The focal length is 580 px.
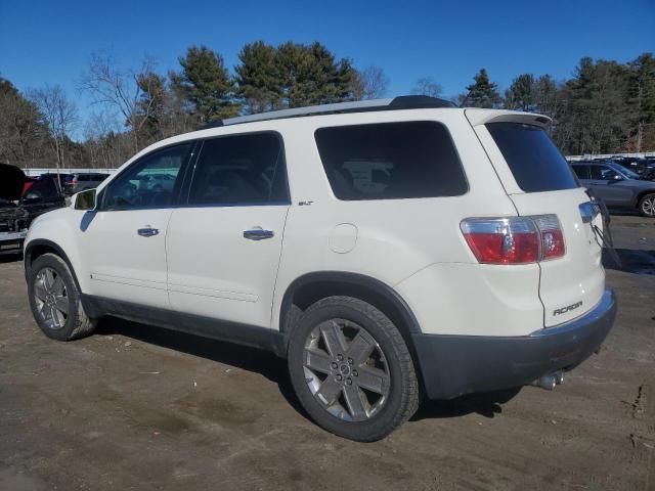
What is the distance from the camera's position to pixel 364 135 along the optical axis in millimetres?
3467

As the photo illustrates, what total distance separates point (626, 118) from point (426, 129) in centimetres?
7356

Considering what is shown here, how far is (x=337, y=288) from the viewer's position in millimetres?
3406

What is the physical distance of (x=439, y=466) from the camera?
10.2 feet

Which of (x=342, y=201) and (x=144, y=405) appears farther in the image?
(x=144, y=405)

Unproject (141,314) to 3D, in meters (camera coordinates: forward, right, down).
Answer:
(4.60, -1.48, 0.55)

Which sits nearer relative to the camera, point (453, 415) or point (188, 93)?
point (453, 415)

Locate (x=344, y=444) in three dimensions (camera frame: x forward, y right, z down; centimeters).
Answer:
(338, 10, 116)

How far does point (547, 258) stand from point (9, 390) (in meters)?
3.84

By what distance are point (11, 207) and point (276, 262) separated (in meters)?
8.62

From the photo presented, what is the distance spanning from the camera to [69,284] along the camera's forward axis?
5.18 metres

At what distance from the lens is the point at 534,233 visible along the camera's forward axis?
2896mm

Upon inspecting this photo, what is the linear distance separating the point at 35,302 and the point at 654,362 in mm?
5574

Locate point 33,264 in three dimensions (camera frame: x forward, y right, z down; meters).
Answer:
(5.56, -2.83, 0.18)

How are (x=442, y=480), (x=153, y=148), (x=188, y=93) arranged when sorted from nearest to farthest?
(x=442, y=480) < (x=153, y=148) < (x=188, y=93)

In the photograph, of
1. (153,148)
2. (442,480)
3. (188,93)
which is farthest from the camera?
(188,93)

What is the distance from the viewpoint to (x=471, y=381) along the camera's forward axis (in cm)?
299

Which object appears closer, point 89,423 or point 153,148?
point 89,423

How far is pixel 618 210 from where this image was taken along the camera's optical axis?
18.1 m

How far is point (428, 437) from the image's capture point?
3.46 m

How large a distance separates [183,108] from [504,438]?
48905 millimetres

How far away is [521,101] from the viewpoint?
65500 millimetres

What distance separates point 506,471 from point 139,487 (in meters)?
1.90
